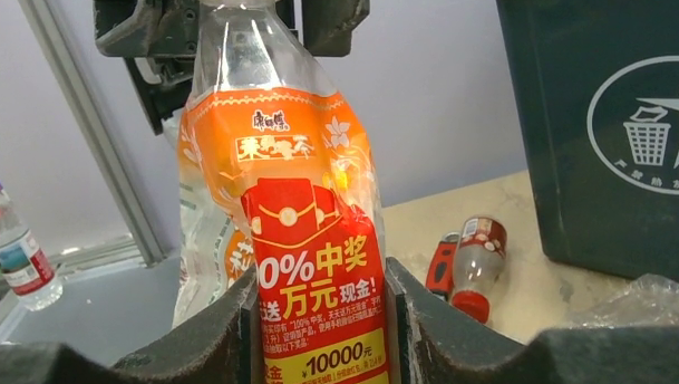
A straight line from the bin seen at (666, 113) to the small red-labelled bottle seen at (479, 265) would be 20 cm long.
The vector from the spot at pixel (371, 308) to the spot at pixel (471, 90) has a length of 59 cm.
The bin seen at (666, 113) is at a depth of 32 cm.
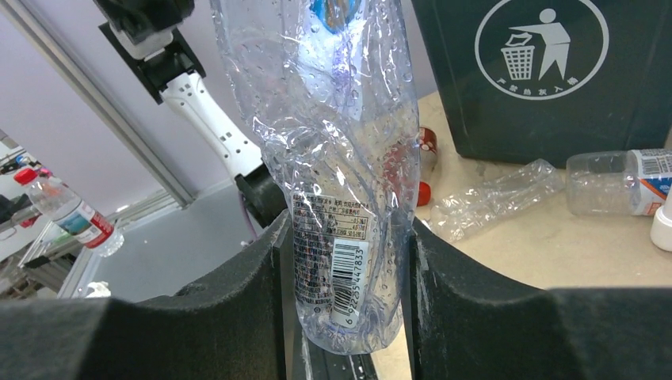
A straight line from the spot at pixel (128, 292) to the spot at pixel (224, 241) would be 20 cm long.
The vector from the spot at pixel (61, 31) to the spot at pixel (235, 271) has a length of 77 cm.
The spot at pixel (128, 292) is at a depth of 65 cm.
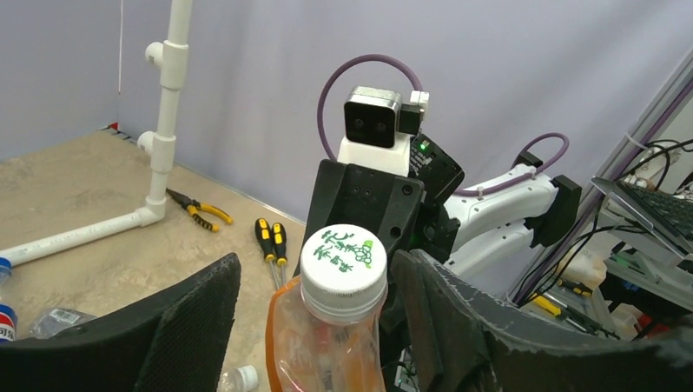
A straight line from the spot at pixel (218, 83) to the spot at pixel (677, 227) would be 85 cm long.
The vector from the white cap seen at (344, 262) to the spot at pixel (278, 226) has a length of 64 cm.
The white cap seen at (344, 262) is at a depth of 13 cm.
